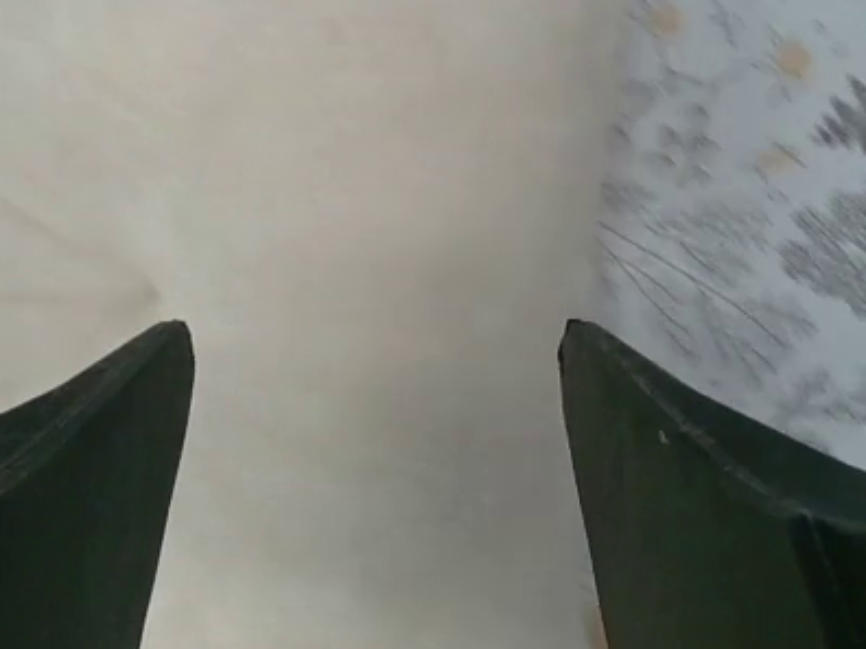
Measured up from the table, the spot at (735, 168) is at 0 cm.
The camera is 39 cm above the table.
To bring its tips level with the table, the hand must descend 24 cm.
